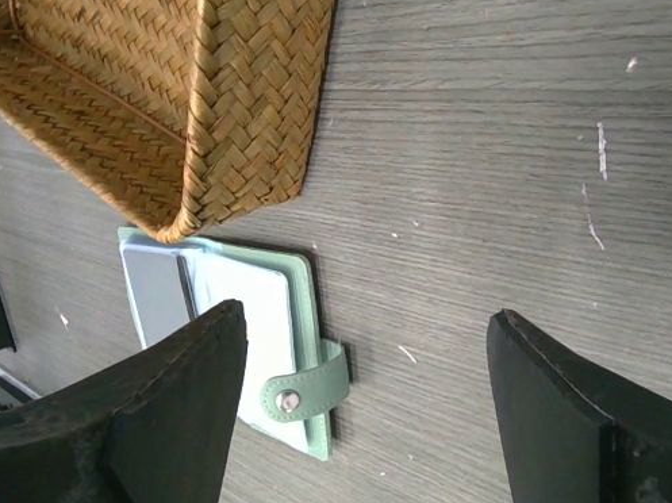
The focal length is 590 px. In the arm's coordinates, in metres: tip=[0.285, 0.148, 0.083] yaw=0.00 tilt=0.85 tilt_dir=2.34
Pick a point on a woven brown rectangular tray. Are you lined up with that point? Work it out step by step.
Woven brown rectangular tray: pixel (133, 37)
Spot straight below the gripper: (497, 247)
Gap right in the image ~ -0.200 m
Gap up in the image ~ 0.072 m
Image right, in the arm's axes = (cos(yaw), sin(yaw)) = (cos(0.00), sin(0.00)) = (1.000, 0.000)
Image up, in the arm's axes = (-sin(yaw), cos(yaw)) = (0.000, 1.000)
Move = gap right * image right + gap up * image up = -0.200 * (1.000, 0.000) + 0.072 * (0.000, 1.000) = (-0.200, 0.072) m
New position = tip + move = (0.285, 0.148) + (-0.200, 0.072) = (0.085, 0.220) m
Distance to move = sqrt((-0.200)**2 + 0.072**2) = 0.213 m
Lined up (within 0.02 m)? 0.213 >= 0.02, so no
